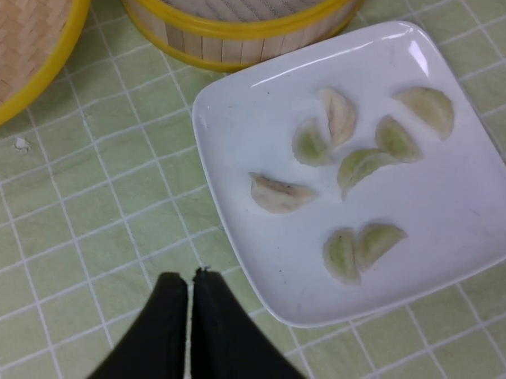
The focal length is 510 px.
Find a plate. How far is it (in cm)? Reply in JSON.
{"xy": [449, 197], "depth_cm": 43.4}
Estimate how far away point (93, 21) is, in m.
0.52
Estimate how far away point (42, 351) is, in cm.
42.8
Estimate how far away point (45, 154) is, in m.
0.48
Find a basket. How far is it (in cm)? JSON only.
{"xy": [202, 26], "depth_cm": 42.9}
